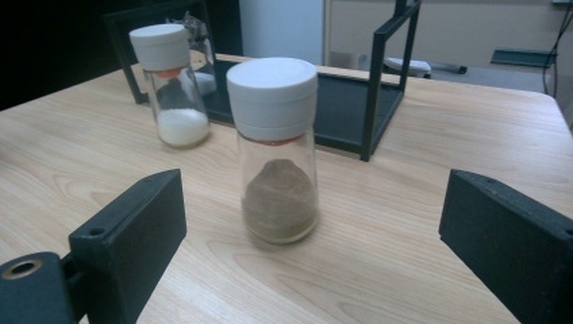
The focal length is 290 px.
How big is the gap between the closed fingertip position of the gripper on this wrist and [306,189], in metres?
0.141

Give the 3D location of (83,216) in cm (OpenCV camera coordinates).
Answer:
(-21.2, 5.7, 30.5)

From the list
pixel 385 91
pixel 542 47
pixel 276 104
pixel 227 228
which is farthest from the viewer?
pixel 542 47

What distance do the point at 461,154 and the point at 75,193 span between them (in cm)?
48.5

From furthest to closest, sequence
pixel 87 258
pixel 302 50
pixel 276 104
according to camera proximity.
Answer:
pixel 302 50 → pixel 276 104 → pixel 87 258

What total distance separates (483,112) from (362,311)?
0.431 meters

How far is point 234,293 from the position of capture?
0.240 meters

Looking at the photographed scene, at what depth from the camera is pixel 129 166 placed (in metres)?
0.381

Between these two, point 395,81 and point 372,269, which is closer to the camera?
point 372,269

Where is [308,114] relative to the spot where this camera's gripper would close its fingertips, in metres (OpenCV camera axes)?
(0.008, -0.042, 0.102)

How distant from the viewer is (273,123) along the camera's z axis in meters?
0.211

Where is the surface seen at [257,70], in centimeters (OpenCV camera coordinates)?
(-2.2, -6.9, 22.1)

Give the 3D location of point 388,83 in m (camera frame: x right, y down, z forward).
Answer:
(0.196, -0.152, 0.562)

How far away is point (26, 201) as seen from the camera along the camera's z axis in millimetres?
321

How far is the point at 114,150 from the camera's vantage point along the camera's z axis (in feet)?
1.359

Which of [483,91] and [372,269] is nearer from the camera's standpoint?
[372,269]

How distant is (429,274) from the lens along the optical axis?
24.8cm

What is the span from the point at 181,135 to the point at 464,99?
1.622 ft

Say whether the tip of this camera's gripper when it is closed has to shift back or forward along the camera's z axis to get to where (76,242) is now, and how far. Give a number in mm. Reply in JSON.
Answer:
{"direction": "back", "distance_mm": 53}

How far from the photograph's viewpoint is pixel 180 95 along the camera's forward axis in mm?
393

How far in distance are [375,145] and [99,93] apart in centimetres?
56.3

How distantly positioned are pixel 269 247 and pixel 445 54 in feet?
5.222

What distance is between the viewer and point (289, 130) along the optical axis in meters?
0.214

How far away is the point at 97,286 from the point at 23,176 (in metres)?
0.412

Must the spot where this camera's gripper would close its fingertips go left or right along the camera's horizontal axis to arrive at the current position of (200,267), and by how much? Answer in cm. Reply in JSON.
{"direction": "left", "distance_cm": 8.4}

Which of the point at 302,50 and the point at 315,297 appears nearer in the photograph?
the point at 315,297

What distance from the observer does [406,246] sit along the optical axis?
0.271 meters
